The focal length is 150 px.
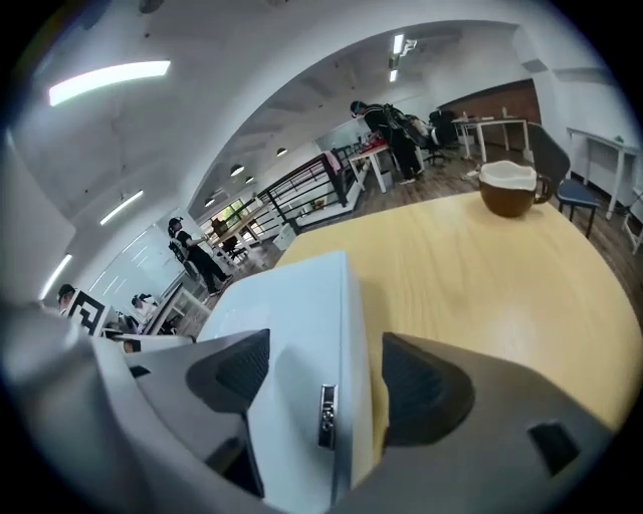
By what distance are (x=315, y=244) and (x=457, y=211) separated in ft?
1.013

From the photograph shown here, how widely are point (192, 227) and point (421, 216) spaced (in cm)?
605.5

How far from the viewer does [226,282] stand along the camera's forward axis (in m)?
2.998

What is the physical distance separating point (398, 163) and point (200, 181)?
4.464m

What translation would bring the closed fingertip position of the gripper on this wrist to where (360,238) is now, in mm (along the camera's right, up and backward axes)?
(82, 94, -190)

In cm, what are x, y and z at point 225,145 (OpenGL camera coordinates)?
(-186.4, 219.1, -220.2)

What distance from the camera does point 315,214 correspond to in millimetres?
2926

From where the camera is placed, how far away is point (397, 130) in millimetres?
1830

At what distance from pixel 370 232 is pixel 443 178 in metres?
2.803

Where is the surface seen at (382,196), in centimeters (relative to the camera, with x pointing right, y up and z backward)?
(101.7, 106.6, -236.8)

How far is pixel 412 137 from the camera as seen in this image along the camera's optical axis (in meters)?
1.830

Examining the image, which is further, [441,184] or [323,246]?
[441,184]

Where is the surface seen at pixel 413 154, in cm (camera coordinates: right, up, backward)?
(160.5, 185.3, -211.8)

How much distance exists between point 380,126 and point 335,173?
3.717ft

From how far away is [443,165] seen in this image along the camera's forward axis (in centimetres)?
233.5

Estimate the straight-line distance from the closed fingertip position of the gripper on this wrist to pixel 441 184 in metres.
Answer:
2.753

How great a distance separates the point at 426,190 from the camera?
185.8 centimetres

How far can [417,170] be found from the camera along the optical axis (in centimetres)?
230.7

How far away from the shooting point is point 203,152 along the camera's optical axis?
2.391 m

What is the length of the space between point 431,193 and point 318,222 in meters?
1.869

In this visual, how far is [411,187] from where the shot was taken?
2.156 meters

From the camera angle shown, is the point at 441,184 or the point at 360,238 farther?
the point at 441,184
